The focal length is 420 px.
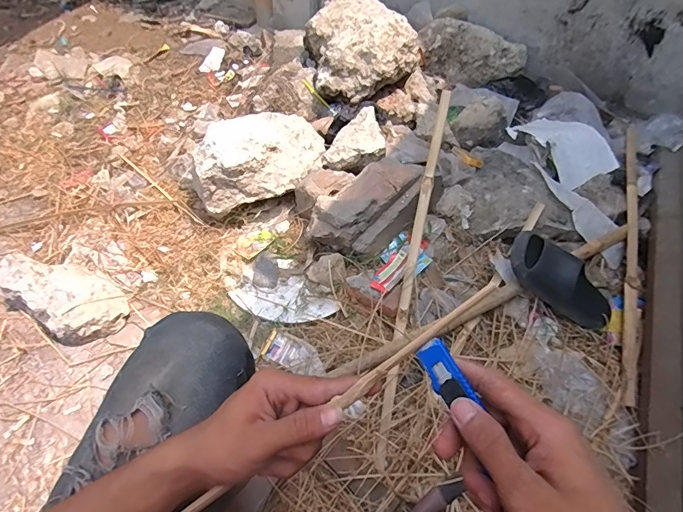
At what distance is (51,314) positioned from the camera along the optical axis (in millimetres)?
882

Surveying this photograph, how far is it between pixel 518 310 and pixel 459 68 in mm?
891

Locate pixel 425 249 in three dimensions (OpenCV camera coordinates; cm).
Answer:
(20.8, -1.6, 104.8)

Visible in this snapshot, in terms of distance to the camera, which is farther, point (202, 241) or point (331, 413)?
point (202, 241)

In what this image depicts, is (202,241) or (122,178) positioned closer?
(202,241)

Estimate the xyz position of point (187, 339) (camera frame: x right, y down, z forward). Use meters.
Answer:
(-0.143, 0.077, 0.380)

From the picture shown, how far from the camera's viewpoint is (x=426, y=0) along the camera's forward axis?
141.9cm

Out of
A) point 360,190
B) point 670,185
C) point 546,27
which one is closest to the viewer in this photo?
point 360,190

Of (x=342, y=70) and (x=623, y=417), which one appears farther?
(x=342, y=70)

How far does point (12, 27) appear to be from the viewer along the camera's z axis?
1659 millimetres

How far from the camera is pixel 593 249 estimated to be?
40.56 inches

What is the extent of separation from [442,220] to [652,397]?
56.0 centimetres

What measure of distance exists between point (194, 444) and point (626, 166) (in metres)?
1.33

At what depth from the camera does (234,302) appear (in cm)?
100.0

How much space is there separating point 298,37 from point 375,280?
1.04m

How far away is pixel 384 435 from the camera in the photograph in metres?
0.81

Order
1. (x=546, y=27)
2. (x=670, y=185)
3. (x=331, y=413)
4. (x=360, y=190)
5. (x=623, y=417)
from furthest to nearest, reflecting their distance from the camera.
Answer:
(x=546, y=27)
(x=670, y=185)
(x=360, y=190)
(x=623, y=417)
(x=331, y=413)

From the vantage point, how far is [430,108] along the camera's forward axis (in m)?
1.28

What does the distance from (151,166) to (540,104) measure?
1.23 meters

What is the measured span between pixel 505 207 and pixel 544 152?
0.23 m

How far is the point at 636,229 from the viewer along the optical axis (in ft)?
3.50

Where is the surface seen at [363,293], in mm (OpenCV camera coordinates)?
(49, 85, 965)

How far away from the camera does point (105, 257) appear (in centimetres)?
104.9
